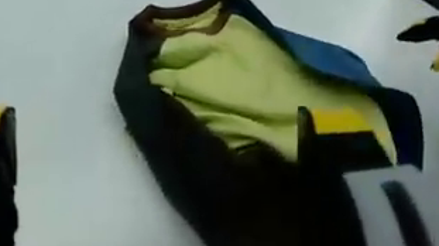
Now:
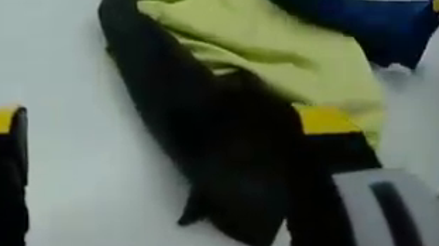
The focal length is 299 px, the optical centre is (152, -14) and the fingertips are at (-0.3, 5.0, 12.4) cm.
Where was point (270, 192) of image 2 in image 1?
[290, 244]
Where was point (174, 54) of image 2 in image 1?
[190, 127]
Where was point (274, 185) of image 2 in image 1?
[294, 237]
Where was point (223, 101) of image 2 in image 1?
[242, 173]
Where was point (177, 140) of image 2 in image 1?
[200, 214]
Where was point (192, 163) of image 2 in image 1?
[216, 235]
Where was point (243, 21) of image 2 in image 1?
[257, 80]
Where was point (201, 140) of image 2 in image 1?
[222, 211]
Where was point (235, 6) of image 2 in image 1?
[247, 62]
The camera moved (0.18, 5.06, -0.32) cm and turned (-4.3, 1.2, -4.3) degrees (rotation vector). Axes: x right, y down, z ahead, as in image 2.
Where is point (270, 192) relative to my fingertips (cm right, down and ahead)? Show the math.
Same point in image 1: (290, 244)
Lens distortion: too large to triangulate
Depth ≈ 13.7 cm
Right of the camera ≈ 7.1 cm
Down from the camera ≈ 12.4 cm
From the fingertips = (right, down, depth) − fingertips = (7.1, 12.4, 13.7) − (-0.3, 5.0, 12.4) = (7.4, 7.4, 1.3) cm
Between the fingers? no
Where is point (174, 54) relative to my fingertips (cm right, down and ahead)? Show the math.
Same point in image 1: (190, 127)
Lens distortion: too large to triangulate
Depth ≈ 23.0 cm
Right of the camera = (x − centre x) × depth ÷ focal length = (174 − 152) × 23.0 ÷ 299 = 1.7 cm
Down from the camera = (y − centre y) × depth ÷ focal length = (54 − (-14)) × 23.0 ÷ 299 = 5.2 cm
From the fingertips = (right, down, depth) − fingertips = (1.7, 5.2, 23.0) − (-0.3, 5.0, 12.4) = (2.0, 0.2, 10.6) cm
Between the fingers? no
